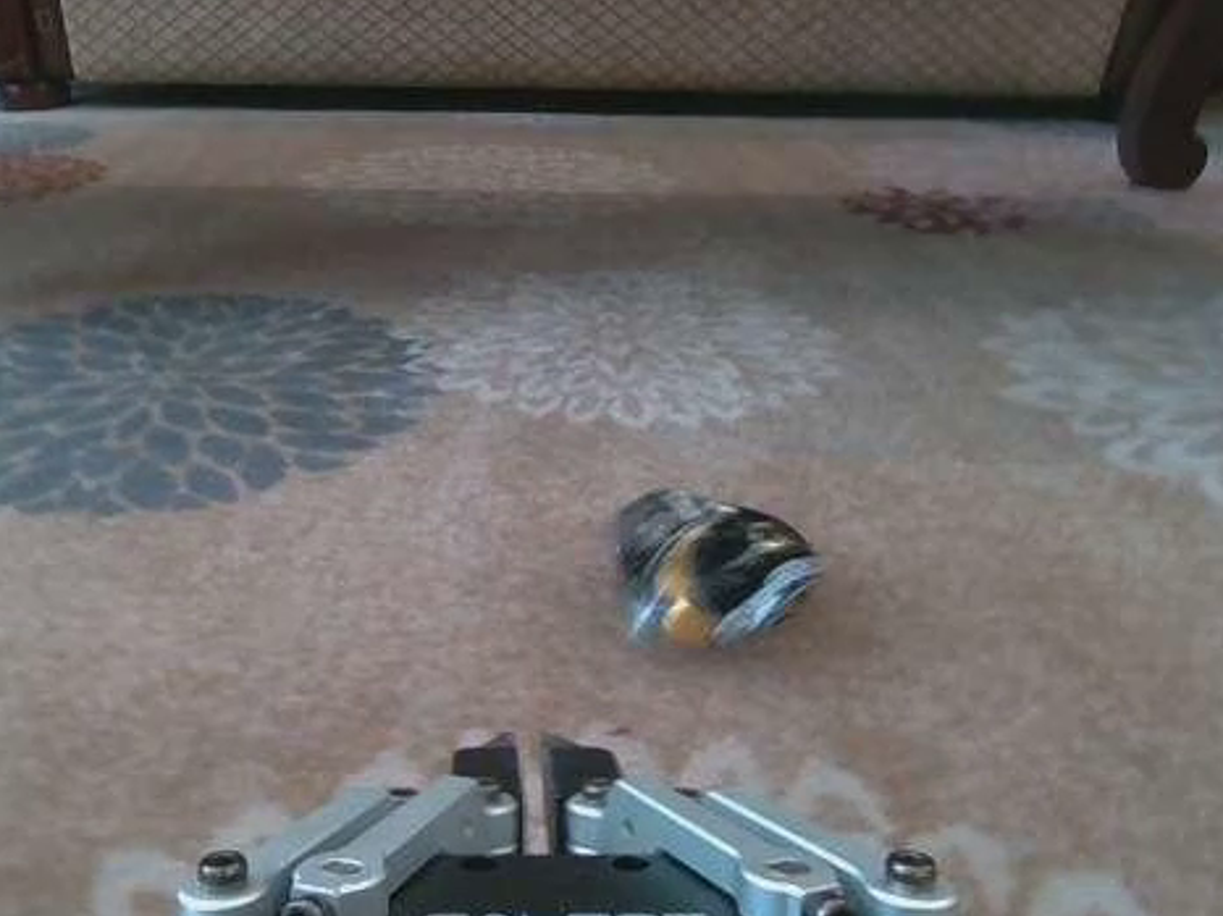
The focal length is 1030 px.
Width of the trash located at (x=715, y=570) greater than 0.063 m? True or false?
True.
